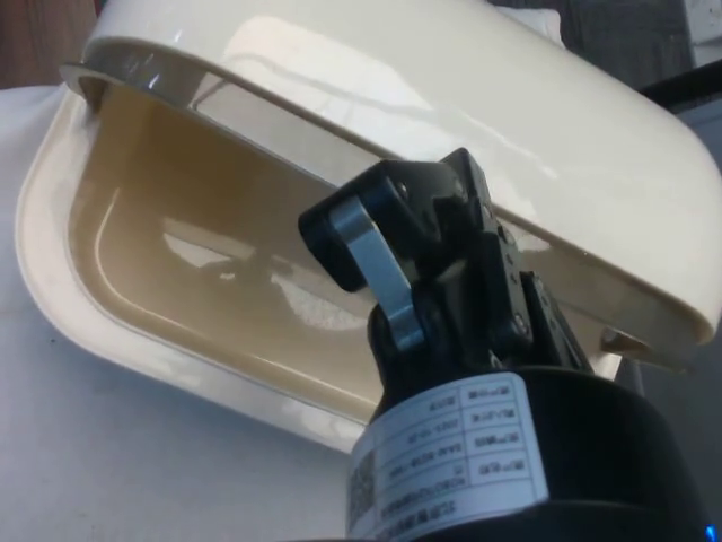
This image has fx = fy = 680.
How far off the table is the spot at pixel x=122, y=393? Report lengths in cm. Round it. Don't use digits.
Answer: zero centimetres
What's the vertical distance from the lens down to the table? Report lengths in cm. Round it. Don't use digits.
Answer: fifty centimetres
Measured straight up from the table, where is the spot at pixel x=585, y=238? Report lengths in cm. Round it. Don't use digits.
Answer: twenty-five centimetres
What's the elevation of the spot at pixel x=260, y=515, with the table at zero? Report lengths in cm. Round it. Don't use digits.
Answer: zero centimetres
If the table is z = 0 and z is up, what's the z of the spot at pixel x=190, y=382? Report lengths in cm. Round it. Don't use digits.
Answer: thirteen centimetres
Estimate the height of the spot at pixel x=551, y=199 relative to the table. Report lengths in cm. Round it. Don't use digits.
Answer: twenty-five centimetres
